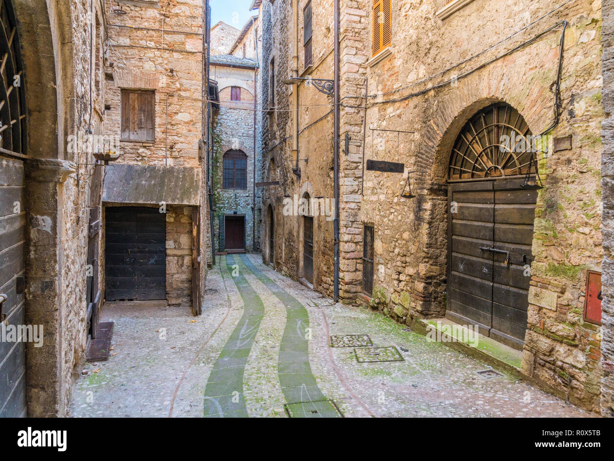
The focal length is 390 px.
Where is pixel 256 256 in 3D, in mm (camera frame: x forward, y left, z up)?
(18700, 2382, -1233)

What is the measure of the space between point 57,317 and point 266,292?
23.4 ft

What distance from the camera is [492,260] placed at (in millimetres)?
5276

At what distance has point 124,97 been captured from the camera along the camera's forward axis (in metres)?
7.82

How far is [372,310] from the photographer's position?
26.2 feet

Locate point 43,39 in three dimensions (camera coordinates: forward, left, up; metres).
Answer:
(3.01, 2.01, 1.46)

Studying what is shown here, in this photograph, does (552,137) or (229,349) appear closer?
(552,137)

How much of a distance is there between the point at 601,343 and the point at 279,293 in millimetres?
8193

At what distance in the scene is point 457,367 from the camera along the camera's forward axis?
493cm

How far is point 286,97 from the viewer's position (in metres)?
13.1

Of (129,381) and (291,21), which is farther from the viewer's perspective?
(291,21)

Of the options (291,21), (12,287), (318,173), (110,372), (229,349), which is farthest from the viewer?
(291,21)

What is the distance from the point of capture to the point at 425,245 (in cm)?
624

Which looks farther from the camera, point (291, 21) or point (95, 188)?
point (291, 21)

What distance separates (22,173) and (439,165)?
208 inches

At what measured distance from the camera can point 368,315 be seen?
7.71 meters

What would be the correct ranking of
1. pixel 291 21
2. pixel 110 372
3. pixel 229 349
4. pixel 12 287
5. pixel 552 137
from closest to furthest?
pixel 12 287, pixel 552 137, pixel 110 372, pixel 229 349, pixel 291 21

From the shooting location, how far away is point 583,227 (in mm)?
3711

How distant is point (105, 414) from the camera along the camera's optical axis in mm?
3907

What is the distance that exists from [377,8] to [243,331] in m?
6.73

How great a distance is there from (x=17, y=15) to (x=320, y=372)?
456 cm
